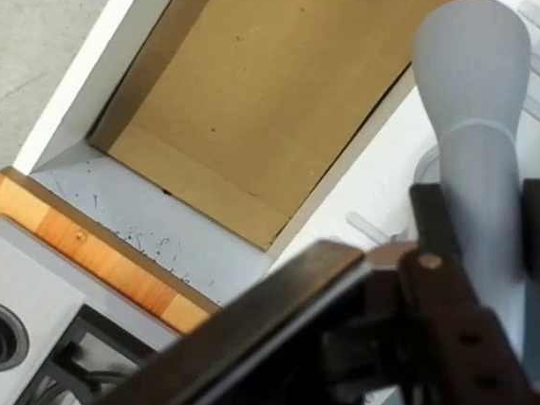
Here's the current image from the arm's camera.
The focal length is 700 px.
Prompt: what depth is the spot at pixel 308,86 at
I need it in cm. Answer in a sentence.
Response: Along the camera's viewing axis, the spot at pixel 308,86 is 46.2 cm out.

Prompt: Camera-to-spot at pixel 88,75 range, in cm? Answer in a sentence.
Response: Along the camera's viewing axis, the spot at pixel 88,75 is 41.1 cm out.

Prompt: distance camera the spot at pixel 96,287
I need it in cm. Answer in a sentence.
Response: By my estimate, the spot at pixel 96,287 is 43.0 cm from the camera.

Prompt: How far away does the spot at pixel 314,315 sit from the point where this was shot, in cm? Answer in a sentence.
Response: The spot at pixel 314,315 has a depth from the camera of 11.0 cm.

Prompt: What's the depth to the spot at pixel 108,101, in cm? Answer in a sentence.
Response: The distance from the camera to the spot at pixel 108,101 is 49.3 cm.

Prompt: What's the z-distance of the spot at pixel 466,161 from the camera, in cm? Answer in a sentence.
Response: Looking through the camera, the spot at pixel 466,161 is about 15.8 cm away.

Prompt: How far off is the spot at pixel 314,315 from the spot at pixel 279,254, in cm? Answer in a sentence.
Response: The real-world distance between the spot at pixel 279,254 and the spot at pixel 314,315 is approximately 30.8 cm.

